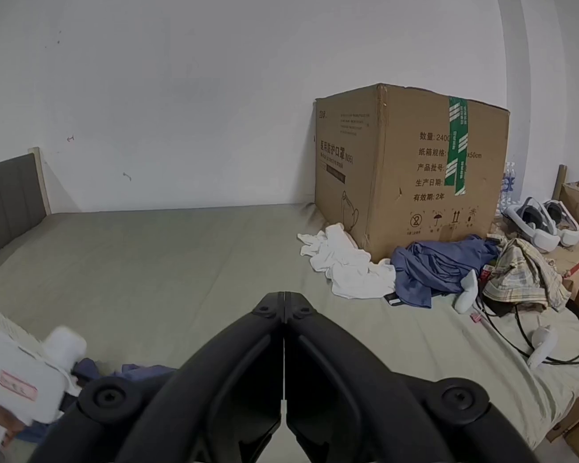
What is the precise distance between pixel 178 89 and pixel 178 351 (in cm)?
102.9

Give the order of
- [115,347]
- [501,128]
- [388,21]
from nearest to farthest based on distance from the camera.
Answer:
[115,347] → [501,128] → [388,21]

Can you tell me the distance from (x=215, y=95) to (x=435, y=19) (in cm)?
129.1

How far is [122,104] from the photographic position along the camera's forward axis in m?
0.897

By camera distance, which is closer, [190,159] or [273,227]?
[273,227]

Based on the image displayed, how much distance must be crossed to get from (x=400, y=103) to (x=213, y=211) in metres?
0.873

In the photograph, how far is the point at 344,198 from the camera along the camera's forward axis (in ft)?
2.688

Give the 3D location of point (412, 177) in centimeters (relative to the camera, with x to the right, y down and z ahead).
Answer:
(32.2, -13.2, 59.5)

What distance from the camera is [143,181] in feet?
3.514

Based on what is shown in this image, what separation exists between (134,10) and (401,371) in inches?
62.66

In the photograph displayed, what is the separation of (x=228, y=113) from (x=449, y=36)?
133.3 centimetres

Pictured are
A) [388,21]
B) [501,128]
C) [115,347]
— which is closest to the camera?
[115,347]

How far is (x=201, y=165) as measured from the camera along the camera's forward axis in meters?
1.089

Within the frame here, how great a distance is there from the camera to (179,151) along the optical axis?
3.426 ft

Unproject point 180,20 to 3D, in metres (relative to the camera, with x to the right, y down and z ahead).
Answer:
(-0.495, -0.921, 0.777)

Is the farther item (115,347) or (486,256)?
(486,256)

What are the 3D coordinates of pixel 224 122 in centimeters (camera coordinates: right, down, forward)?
(-29.3, -48.0, 102.4)

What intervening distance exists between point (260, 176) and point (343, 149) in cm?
49.5

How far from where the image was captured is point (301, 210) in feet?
3.718

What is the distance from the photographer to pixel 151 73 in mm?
865

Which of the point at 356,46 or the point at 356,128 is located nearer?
the point at 356,128

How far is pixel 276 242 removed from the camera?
0.848 meters

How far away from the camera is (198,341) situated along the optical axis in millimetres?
448
